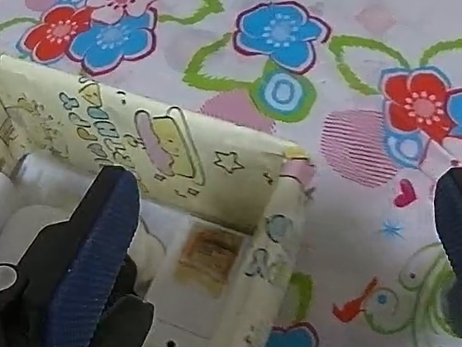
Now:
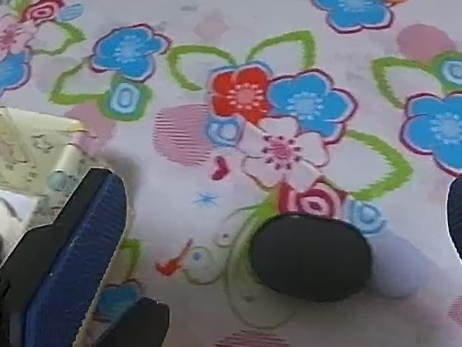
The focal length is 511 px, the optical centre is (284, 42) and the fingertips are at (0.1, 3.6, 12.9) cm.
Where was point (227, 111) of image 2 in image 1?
[407, 124]
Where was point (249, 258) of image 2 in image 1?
[438, 304]
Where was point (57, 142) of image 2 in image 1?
[256, 166]
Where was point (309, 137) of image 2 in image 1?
out of view
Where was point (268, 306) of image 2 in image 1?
out of view
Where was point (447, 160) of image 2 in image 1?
out of view
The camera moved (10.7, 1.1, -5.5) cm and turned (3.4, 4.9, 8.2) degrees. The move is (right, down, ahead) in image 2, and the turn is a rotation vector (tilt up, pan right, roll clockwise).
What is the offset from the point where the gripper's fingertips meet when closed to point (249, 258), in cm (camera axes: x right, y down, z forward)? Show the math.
Same point in image 1: (438, 304)
Lens distortion: too large to triangulate
Depth ≈ 28.4 cm
Right of the camera ≈ -2.1 cm
Down from the camera ≈ 12.8 cm
Offset = (right, down, depth) - fingertips = (-2.1, 12.8, 28.4) - (0.1, 3.6, 12.9) = (-2.2, 9.2, 15.5) cm
Between the fingers? no
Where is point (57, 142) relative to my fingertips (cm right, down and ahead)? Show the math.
Same point in image 1: (256, 166)
Lens distortion: too large to triangulate
Depth ≈ 26.8 cm
Right of the camera ≈ -13.0 cm
Down from the camera ≈ 5.7 cm
Offset = (right, down, depth) - fingertips = (-13.0, 5.7, 26.8) - (0.1, 3.6, 12.9) = (-13.1, 2.1, 13.9) cm
Between the fingers? no
